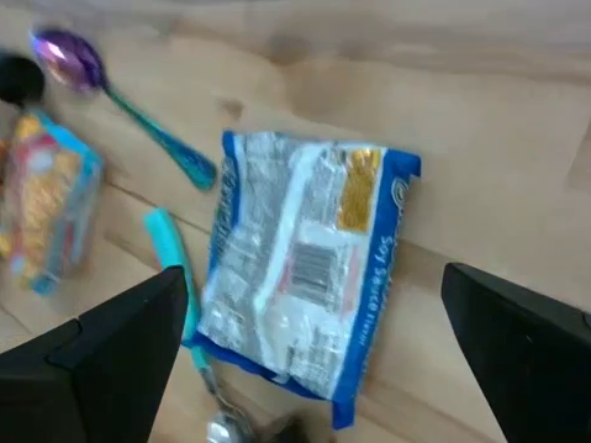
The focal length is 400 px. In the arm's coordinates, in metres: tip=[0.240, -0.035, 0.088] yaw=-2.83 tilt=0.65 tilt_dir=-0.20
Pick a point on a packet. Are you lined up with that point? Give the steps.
Packet: pixel (312, 191)
Spot straight below the gripper: (426, 246)
Error right in the image ≈ -0.044 m
Error up in the image ≈ 0.026 m
Image right, in the arm's axes = (cos(yaw), sin(yaw)) = (cos(-2.83), sin(-2.83)) = (-0.952, -0.307)
Image up, in the arm's axes = (-sin(yaw), cos(yaw)) = (0.307, -0.952)
Move = error right × image right + error up × image up = -0.044 × (-0.952, -0.307) + 0.026 × (0.307, -0.952) = (0.050, -0.011) m
Target = tip + move = (0.240, -0.035) + (0.050, -0.011) = (0.290, -0.046) m
Length of the move = √(0.050² + (-0.011)²) = 0.051 m
Lined up (within 0.02 m)? 0.051 ≥ 0.02, so no
